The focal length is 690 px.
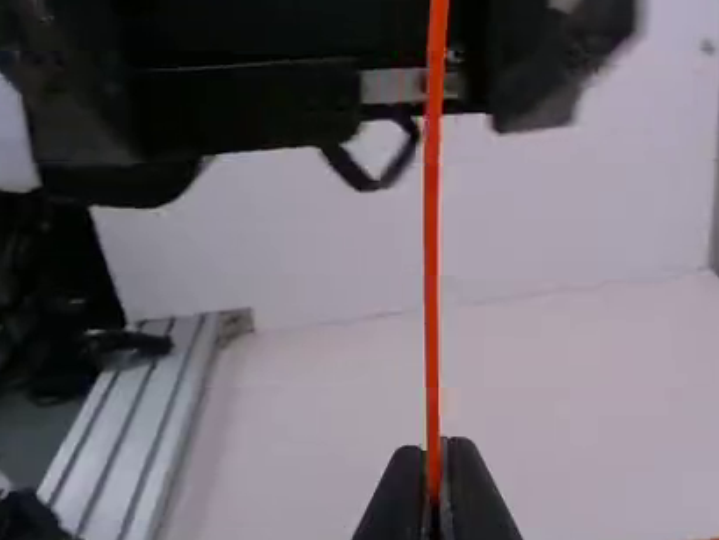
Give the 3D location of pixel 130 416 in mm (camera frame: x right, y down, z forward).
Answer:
(-236, 151, 753)

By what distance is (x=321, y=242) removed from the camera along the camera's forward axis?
0.866 m

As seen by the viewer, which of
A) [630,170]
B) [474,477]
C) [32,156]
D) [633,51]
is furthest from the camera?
[630,170]

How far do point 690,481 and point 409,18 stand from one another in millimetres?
583

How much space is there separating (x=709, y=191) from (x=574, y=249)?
190 mm

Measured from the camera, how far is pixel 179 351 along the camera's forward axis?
33.25 inches

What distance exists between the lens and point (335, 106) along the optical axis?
16.1 centimetres

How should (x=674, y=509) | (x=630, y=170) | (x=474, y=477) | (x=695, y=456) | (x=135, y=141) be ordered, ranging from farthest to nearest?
(x=630, y=170)
(x=695, y=456)
(x=674, y=509)
(x=135, y=141)
(x=474, y=477)

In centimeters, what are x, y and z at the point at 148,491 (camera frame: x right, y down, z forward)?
(-18.9, 20.0, 65.6)

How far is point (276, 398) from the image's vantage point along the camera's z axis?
798 mm

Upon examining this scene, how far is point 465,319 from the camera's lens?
877 mm

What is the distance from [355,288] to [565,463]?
0.359 m

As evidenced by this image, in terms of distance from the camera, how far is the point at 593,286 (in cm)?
90.1

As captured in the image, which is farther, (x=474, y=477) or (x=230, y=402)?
(x=230, y=402)

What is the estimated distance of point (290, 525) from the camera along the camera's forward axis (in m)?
0.639

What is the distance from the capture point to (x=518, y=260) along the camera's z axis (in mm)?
881

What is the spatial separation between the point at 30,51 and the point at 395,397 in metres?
0.697

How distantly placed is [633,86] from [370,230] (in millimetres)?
363

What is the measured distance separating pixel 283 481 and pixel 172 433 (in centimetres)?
12.4

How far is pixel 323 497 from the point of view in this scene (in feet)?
2.167

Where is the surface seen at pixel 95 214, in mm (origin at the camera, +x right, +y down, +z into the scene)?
(-311, -67, 847)

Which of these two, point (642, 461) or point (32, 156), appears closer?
point (32, 156)

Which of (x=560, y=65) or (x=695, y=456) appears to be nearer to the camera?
(x=560, y=65)
